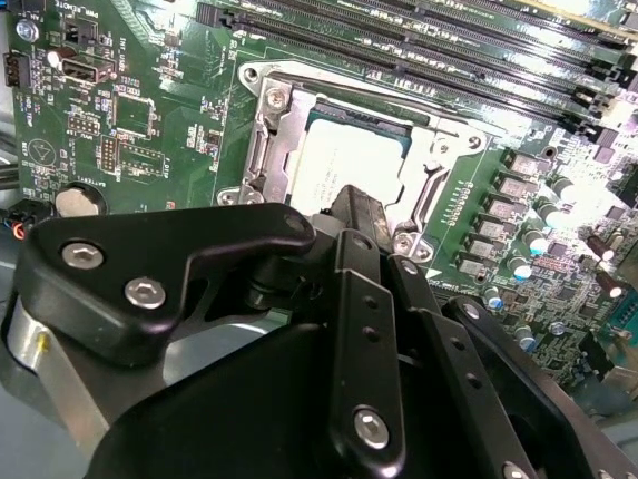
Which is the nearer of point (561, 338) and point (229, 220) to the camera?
point (229, 220)

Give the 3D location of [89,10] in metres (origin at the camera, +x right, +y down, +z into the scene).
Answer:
(-0.087, -0.087, 0.167)

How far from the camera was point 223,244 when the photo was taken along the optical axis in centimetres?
9.1

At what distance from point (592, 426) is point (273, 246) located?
0.256ft

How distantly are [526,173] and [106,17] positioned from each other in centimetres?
17.5

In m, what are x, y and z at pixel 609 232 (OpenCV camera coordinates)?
(0.131, -0.003, 0.196)

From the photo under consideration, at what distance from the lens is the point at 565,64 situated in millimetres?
162

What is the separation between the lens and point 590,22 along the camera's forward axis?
0.510 feet

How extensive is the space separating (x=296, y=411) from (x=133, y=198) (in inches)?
6.52

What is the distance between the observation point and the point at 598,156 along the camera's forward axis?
7.07 inches

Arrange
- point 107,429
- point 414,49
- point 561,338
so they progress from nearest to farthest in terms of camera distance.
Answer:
point 107,429
point 414,49
point 561,338

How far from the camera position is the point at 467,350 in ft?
0.298

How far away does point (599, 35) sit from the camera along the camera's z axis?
0.513 ft

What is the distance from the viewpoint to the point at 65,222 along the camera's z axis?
0.077 metres

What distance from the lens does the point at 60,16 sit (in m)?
0.168

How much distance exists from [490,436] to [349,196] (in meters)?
0.091

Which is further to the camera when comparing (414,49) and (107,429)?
(414,49)

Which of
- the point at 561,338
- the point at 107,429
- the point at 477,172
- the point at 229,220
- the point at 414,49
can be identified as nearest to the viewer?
the point at 107,429

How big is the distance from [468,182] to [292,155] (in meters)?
0.076

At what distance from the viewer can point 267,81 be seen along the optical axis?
0.559 feet

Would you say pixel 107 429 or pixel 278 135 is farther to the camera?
pixel 278 135

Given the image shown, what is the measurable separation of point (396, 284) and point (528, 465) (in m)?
0.052

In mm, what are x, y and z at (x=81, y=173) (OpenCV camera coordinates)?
(-108, -30, 200)
